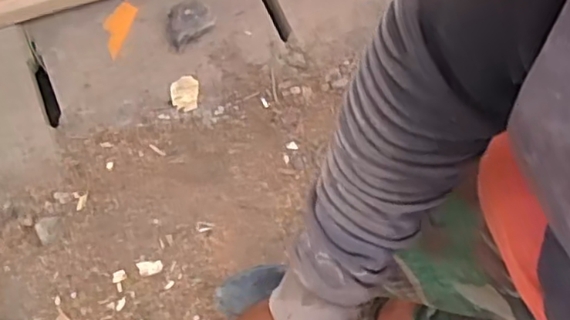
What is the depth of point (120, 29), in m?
1.543
